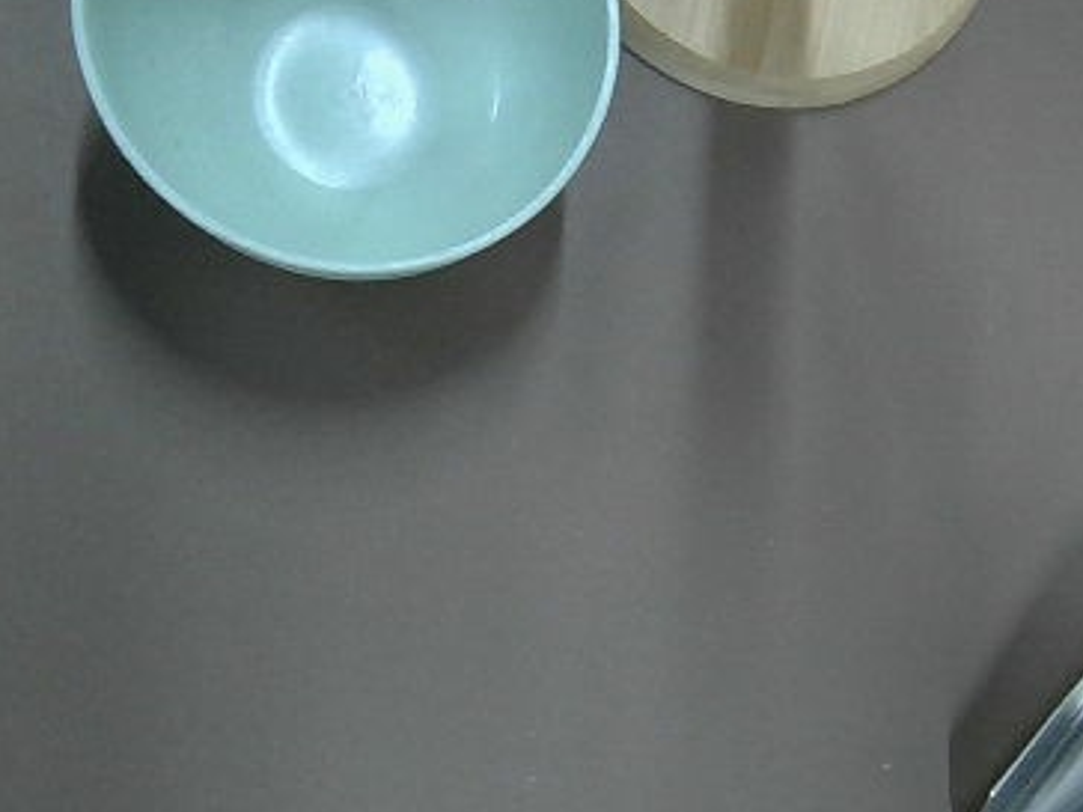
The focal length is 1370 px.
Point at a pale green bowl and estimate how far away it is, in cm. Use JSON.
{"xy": [343, 4], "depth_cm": 38.7}
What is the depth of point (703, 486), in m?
0.402
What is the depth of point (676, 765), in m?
0.393
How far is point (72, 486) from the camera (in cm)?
37.2
